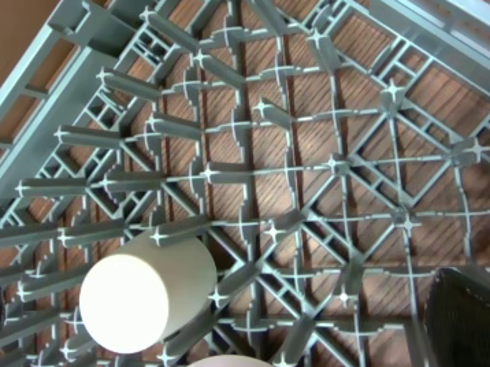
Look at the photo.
To nudge the cup at x=141, y=295 with the gripper, which way should the gripper head, right or left, from the camera's view?
=> Left
For 'the gripper does not have the cup at x=141, y=295 on its ___ side' to be accurate in the camera view, which word goes in the blank, left or right?
=> Right
If the rack at x=326, y=159 were slid sideways to the farther side edge of the photo, which edge would it reach, right or left?
=> Left
